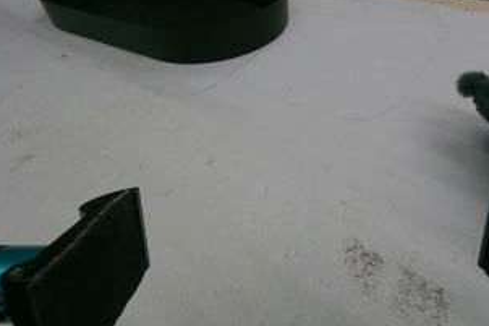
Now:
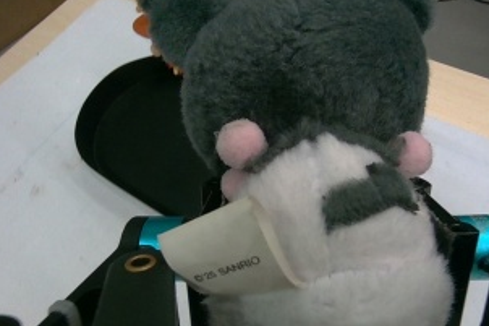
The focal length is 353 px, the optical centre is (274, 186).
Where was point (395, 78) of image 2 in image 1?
out of view
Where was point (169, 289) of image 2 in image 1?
on the gripper
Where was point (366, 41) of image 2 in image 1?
out of view
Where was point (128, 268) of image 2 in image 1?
on the gripper
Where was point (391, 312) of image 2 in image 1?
out of view
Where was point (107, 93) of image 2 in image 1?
out of view
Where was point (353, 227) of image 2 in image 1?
out of view
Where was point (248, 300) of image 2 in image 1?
out of view
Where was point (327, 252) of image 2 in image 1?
out of view
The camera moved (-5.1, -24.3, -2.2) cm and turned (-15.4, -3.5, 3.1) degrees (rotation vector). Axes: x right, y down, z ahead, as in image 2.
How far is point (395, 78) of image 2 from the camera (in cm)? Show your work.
In image 1: out of view, so can't triangulate
Depth ~ 7.0 cm
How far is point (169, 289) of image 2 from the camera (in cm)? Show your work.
In image 1: it moves with the camera, so can't triangulate
Depth ~ 6.4 cm
